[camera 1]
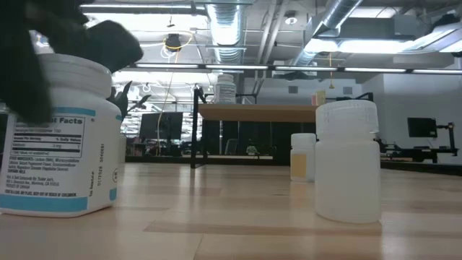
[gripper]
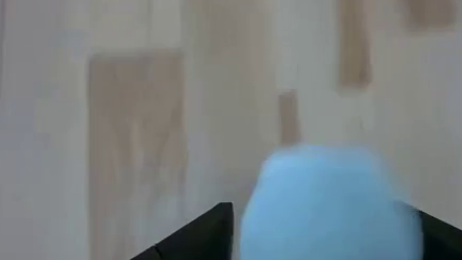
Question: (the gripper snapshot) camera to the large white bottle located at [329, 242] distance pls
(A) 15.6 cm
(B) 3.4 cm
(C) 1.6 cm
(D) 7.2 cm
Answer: (D)

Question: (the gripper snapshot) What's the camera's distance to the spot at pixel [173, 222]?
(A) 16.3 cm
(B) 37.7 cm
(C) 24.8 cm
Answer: (A)

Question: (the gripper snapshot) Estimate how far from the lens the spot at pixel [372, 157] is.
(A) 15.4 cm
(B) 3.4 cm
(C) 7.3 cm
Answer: (A)

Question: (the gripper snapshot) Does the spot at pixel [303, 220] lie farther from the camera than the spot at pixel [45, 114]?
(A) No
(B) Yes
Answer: (A)

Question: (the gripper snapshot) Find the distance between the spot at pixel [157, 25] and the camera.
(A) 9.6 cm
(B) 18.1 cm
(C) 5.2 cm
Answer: (B)

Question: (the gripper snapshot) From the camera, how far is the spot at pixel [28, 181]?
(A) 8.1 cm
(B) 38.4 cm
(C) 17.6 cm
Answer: (C)

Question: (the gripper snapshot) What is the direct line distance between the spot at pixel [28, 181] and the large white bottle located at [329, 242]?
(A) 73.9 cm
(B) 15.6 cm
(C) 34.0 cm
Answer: (B)

